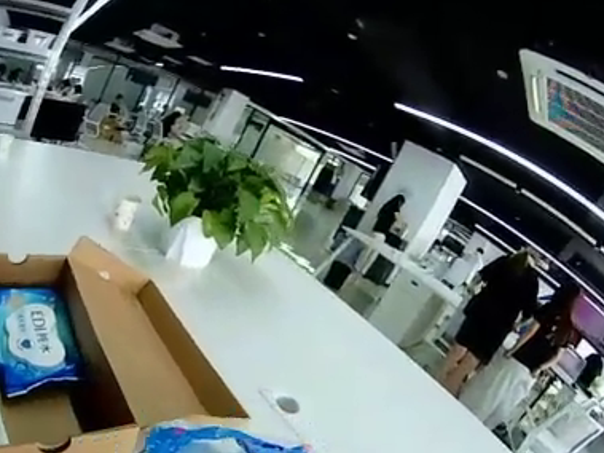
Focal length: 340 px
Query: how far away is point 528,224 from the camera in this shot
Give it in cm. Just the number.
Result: 557.0
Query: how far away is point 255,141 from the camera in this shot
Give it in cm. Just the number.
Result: 618.3
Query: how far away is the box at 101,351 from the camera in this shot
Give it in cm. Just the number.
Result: 27.1
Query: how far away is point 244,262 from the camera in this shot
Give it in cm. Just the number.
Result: 99.5
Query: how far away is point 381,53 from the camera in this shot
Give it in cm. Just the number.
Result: 344.8
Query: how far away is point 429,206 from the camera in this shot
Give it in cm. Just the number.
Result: 552.5
